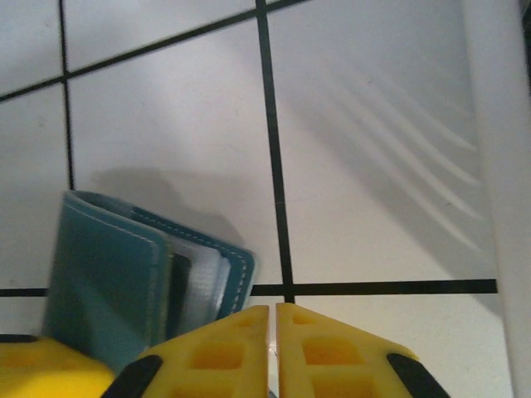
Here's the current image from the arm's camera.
1. I'm aiming for the wallet at 124,274: left or right from here?
Left.
2. Quick one: depth of the wallet at 124,274?
~0.108 m.
